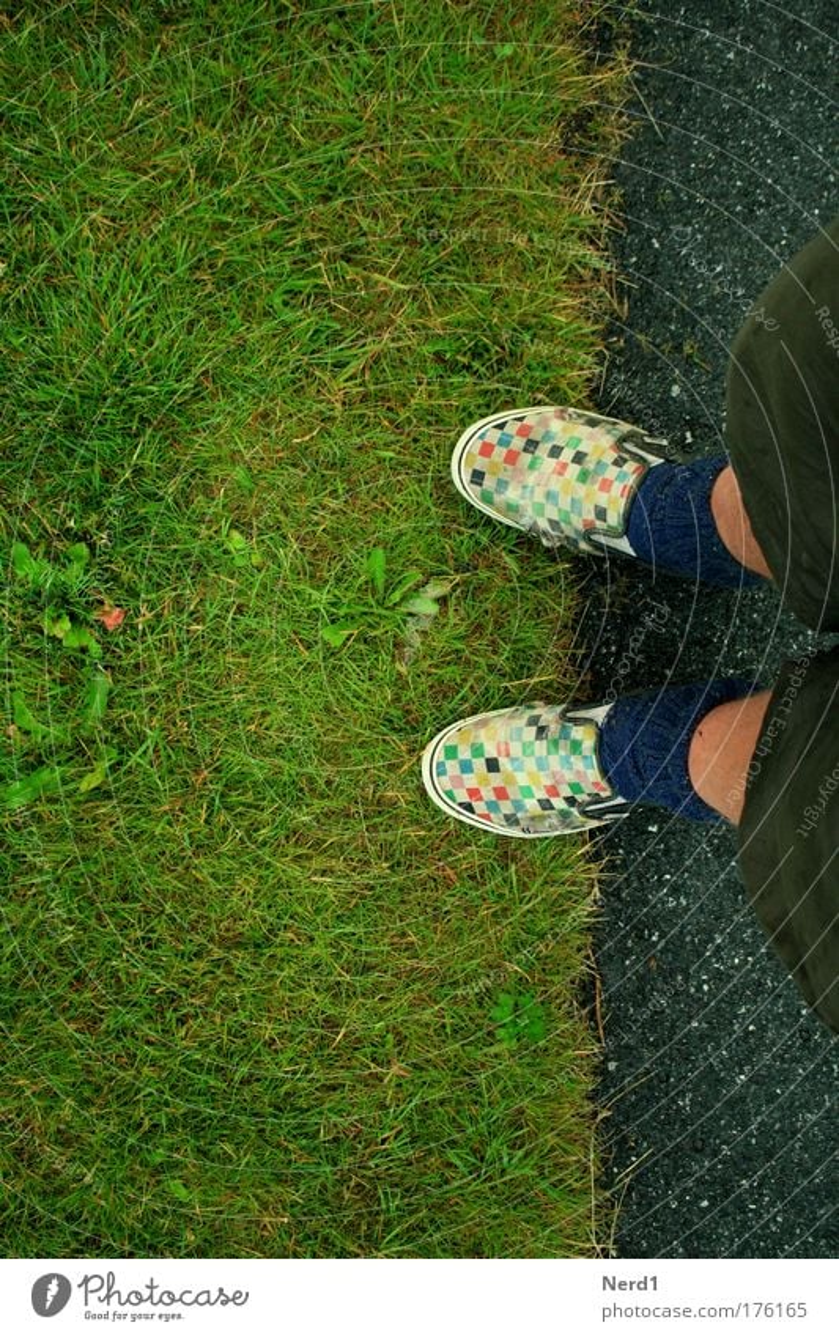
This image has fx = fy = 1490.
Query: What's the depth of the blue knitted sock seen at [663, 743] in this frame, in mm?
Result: 1251 millimeters
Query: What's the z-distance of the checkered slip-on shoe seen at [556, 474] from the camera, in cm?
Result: 134.5 centimeters
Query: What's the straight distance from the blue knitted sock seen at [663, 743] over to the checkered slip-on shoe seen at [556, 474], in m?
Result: 0.268 meters
